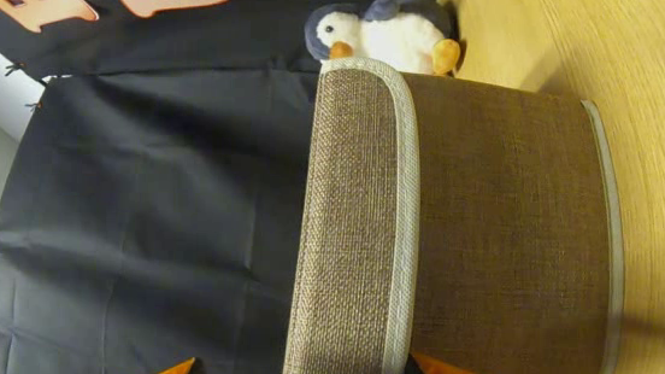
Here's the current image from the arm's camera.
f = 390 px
[request] The plush penguin near (387, 38): how much farther than the storage box near (519, 232) in inches?
[reply] about 12.1 inches
[request] Point (202, 190): how much farther than point (578, 272) in inches?
[reply] about 33.8 inches
[request] Point (178, 226): how much farther than point (433, 0) in inches?
[reply] about 20.4 inches
[request] Point (268, 257): how much farther than point (460, 305) in inches?
[reply] about 31.7 inches
[request] In this picture, how far from the camera is point (122, 16) in inches?
[reply] about 32.1 inches
